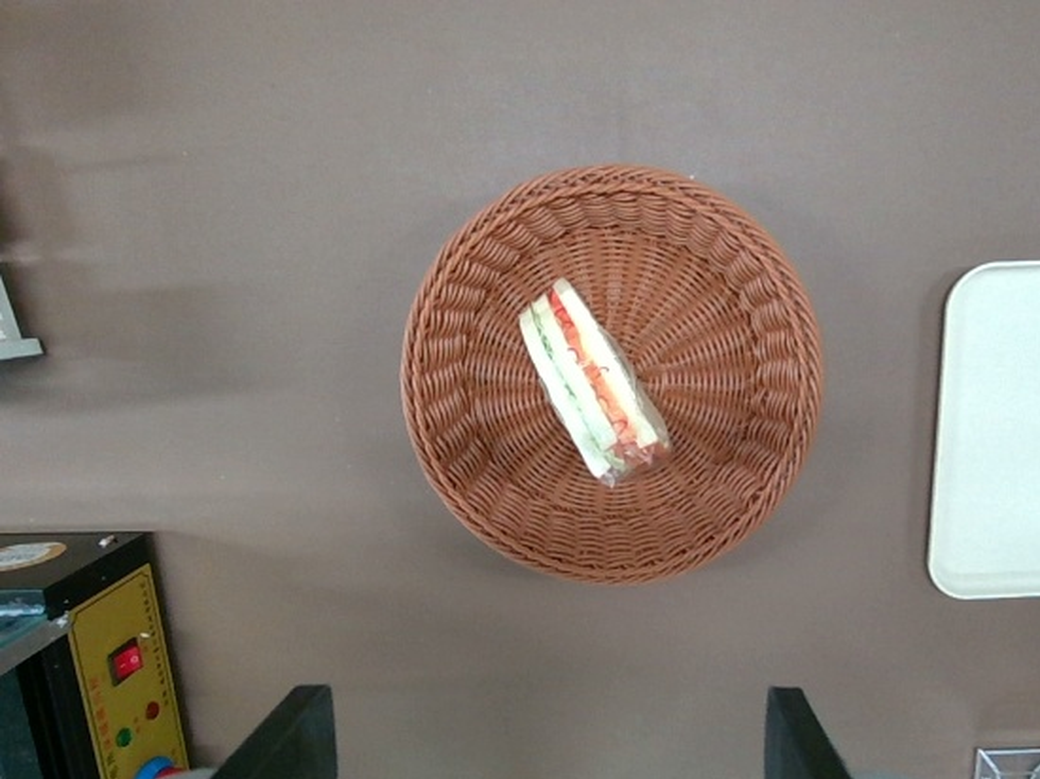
Operator: Ignore everything else; how wide is the basket?
A. 86 mm B. 292 mm C. 159 mm
Robot: B
